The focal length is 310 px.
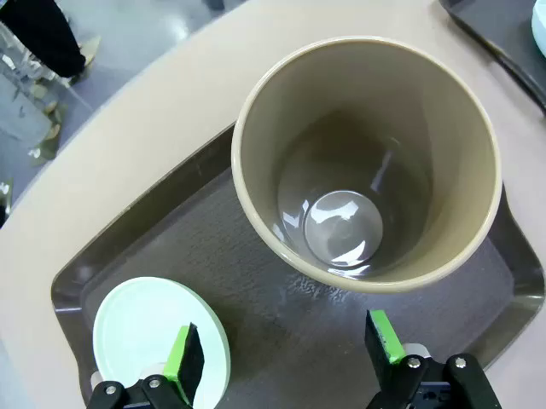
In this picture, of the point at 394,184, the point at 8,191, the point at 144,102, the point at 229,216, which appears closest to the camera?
the point at 394,184

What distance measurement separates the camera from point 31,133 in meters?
1.20

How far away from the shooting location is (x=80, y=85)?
1367mm

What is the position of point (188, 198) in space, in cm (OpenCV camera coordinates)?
(-7.0, -1.1, 26.2)

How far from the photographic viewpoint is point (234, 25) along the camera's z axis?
30.3 cm

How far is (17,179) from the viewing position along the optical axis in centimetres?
129.0

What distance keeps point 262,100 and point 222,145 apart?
14.4 centimetres

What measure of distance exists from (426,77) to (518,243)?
208 mm

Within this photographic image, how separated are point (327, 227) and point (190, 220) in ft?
0.37

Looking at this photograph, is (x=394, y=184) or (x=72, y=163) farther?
(x=72, y=163)

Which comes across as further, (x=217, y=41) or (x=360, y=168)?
(x=217, y=41)

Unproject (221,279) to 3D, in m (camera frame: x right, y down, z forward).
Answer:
(-0.039, 0.056, 0.246)

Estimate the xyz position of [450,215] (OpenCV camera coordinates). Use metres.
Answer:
(0.092, 0.002, 0.140)

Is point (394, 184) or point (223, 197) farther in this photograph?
point (223, 197)

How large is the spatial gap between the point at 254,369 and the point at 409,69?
9.20 inches

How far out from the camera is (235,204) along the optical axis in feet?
0.85

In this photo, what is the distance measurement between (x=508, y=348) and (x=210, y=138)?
353mm

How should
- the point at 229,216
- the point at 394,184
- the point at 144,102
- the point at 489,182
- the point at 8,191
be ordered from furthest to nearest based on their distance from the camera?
the point at 8,191 → the point at 144,102 → the point at 229,216 → the point at 394,184 → the point at 489,182

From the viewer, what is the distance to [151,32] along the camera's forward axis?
4.595 ft

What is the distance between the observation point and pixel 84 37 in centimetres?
146.1

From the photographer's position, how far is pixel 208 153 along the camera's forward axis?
0.856 feet

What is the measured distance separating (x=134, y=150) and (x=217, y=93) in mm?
99

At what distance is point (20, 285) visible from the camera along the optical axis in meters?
0.26
